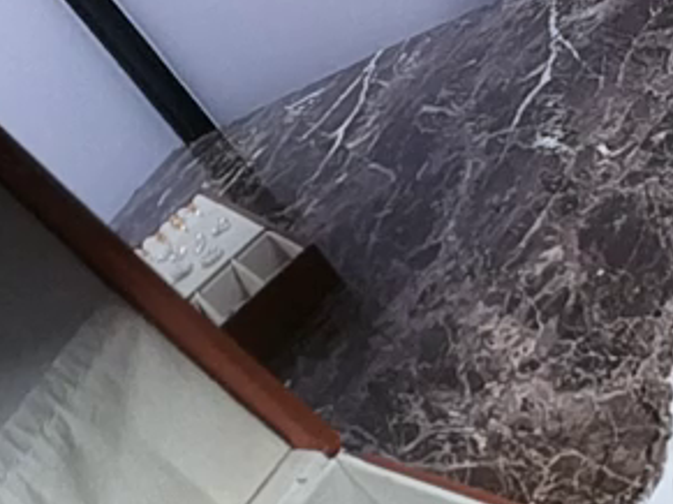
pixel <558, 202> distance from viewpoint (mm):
305
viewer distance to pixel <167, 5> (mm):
802
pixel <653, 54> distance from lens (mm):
346
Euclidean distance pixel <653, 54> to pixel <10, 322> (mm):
308
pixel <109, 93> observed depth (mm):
834
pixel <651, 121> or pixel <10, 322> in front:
pixel <10, 322>
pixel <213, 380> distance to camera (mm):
174
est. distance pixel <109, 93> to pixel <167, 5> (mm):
117
